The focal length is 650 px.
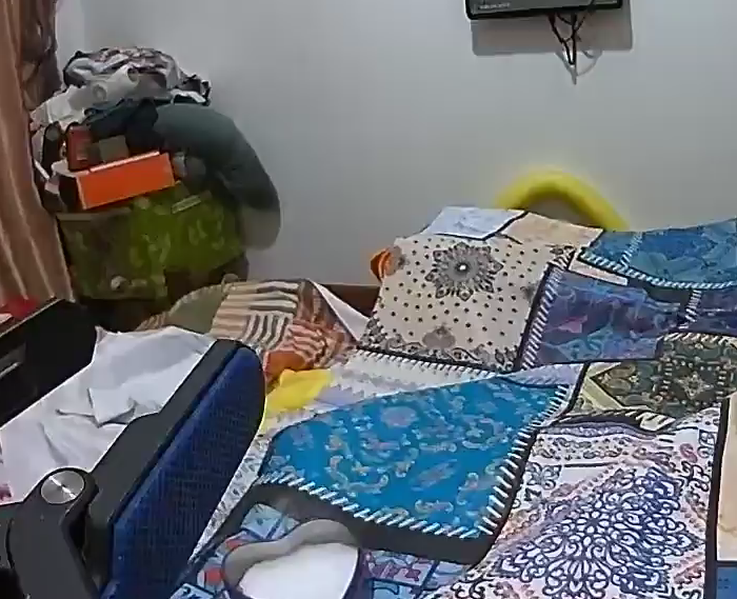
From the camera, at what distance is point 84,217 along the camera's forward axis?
1773 millimetres

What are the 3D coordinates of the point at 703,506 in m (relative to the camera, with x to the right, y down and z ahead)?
(0.214, 0.151, 0.384)

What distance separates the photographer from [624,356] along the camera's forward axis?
2.190 ft

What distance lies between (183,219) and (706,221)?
144.9 cm

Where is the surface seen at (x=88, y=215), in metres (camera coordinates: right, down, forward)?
(-0.820, -0.203, 1.761)

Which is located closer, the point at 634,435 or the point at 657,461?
the point at 657,461

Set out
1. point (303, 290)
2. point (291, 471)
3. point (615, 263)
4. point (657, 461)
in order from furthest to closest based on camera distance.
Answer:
point (303, 290) → point (615, 263) → point (291, 471) → point (657, 461)

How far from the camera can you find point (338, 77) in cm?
179.7

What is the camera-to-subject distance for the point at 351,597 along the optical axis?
38.8cm

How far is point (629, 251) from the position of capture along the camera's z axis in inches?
36.11

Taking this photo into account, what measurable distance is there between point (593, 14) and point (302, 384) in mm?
1168

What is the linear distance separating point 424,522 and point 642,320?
0.48 meters

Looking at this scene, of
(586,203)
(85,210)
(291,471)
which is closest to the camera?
(291,471)

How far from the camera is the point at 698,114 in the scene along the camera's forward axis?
4.609 ft

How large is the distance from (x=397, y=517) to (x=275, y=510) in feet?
0.32

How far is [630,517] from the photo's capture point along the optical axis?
38.2cm

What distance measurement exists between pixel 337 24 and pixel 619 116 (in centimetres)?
83.3

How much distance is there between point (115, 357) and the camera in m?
1.10

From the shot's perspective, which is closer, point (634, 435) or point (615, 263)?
point (634, 435)

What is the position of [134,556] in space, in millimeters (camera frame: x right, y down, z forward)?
(-34, 37, 83)

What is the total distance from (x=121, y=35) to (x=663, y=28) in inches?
71.69

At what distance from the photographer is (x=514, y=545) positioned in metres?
0.39

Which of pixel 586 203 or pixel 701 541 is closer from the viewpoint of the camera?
pixel 701 541
